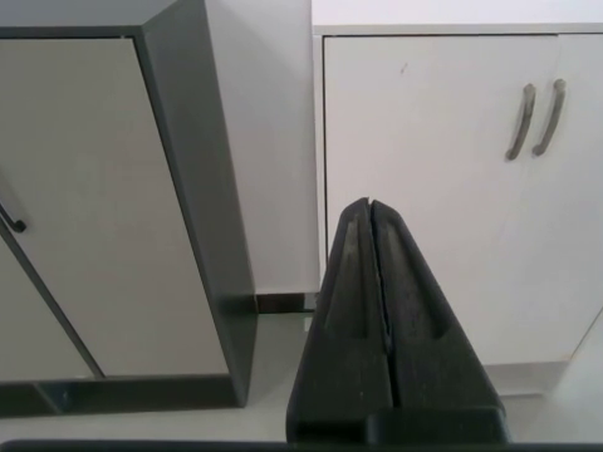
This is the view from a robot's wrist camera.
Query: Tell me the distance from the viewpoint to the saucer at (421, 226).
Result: Saucer not visible
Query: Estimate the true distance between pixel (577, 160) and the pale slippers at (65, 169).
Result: No pale slippers visible
Query: The cabinet at (488, 188) is how far from the camera?
Result: 20.5 in
Query: How far from the camera would you say pixel (0, 188) is?
Result: 20.8 in
